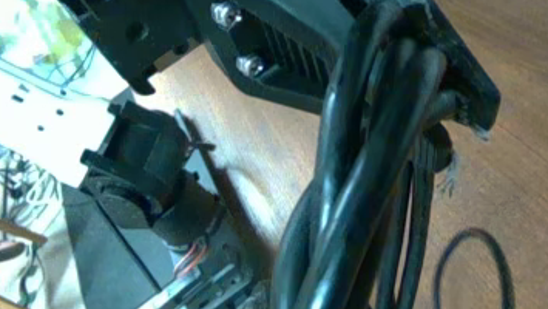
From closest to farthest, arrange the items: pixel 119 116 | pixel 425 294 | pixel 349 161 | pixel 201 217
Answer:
1. pixel 349 161
2. pixel 425 294
3. pixel 119 116
4. pixel 201 217

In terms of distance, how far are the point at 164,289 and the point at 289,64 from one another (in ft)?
1.403

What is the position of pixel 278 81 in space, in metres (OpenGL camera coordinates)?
(0.002, 0.021, -0.140)

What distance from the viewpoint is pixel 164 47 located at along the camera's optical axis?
0.146m

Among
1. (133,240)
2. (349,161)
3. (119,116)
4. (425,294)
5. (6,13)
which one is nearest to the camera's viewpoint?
(349,161)

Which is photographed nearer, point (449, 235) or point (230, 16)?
point (230, 16)

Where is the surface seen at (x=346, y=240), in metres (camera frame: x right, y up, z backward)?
(0.010, -0.012, -0.071)

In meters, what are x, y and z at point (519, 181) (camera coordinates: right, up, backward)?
(0.204, -0.023, -0.401)

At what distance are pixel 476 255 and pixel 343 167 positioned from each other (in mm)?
353

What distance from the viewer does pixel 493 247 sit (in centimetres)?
38.3

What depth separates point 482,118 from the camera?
0.104 metres

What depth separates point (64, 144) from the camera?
399mm

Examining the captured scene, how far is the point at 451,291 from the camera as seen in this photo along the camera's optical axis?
381mm

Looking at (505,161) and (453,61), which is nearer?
(453,61)

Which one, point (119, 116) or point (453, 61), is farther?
point (119, 116)

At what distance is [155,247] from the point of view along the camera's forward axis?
1.819 ft

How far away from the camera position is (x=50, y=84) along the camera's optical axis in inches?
15.88

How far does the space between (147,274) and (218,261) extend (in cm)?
11.2

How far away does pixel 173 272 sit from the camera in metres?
0.496

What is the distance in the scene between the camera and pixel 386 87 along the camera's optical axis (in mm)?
79
